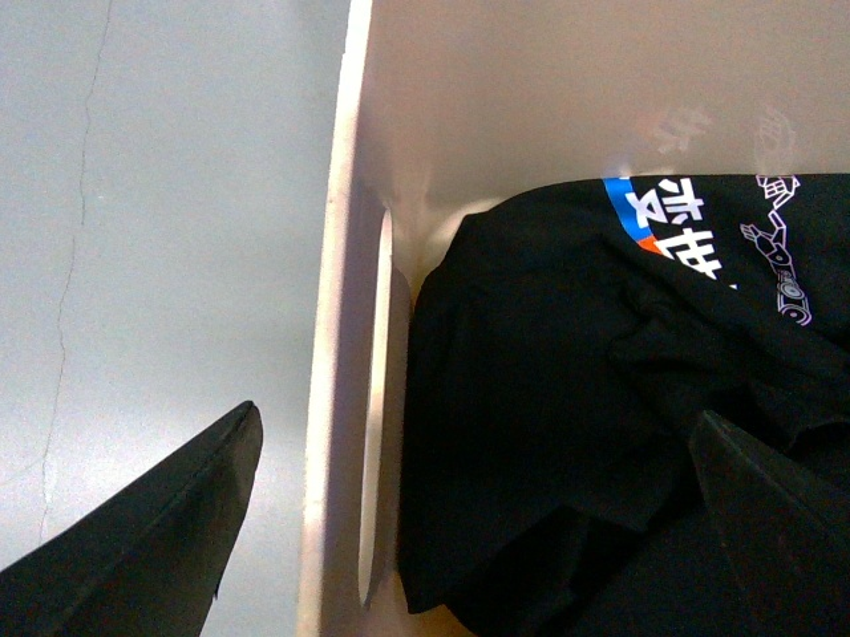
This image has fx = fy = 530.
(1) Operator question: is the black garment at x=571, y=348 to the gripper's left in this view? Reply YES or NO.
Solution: NO.
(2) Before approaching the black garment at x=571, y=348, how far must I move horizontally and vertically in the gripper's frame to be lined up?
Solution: Right: 5.8 cm, down: 6.5 cm.
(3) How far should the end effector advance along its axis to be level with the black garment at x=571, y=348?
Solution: About 12.9 cm.
